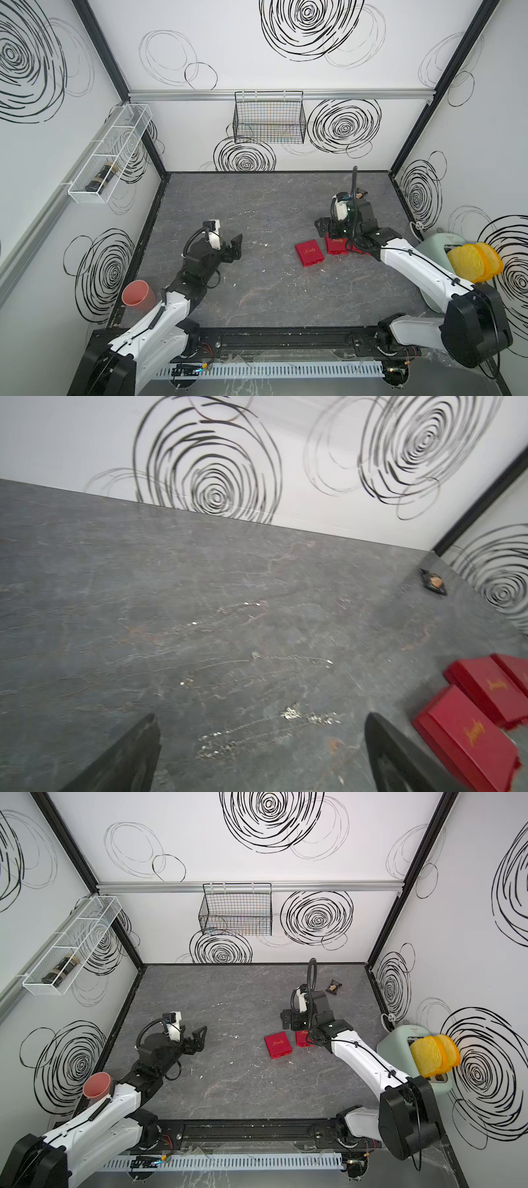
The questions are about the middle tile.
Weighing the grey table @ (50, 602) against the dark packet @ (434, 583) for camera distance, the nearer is the grey table.
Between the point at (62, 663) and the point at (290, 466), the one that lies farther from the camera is the point at (290, 466).
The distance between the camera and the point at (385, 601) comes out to 457 millimetres.
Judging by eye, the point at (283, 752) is 223 millimetres from the camera.
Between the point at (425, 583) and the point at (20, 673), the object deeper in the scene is the point at (425, 583).
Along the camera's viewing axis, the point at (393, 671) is 338 millimetres out.
